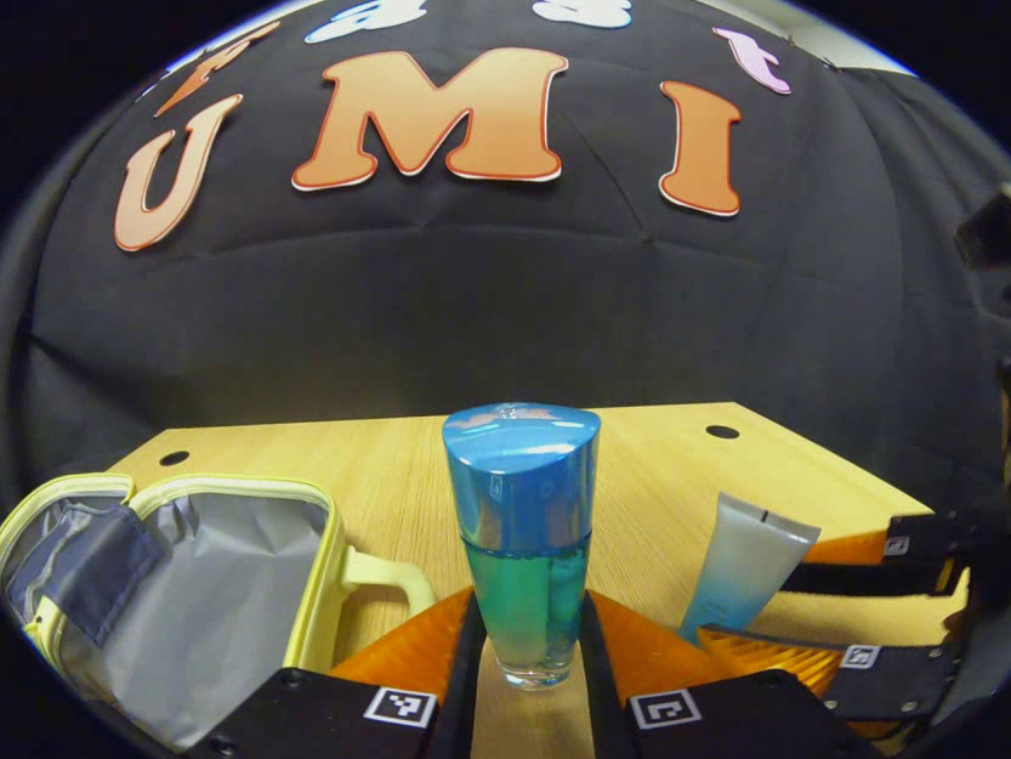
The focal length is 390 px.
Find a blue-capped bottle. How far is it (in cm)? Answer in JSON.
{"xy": [521, 446], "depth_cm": 8.4}
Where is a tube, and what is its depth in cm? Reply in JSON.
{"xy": [759, 543], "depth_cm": 14.3}
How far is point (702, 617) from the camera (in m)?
0.17
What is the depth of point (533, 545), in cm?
9.0
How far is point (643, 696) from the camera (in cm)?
6.4
